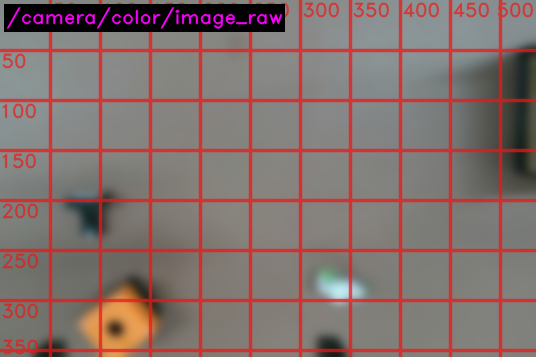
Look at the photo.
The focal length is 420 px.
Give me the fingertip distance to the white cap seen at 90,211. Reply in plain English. The white cap seen at 90,211 sits 43.0cm from the gripper's fingertips.
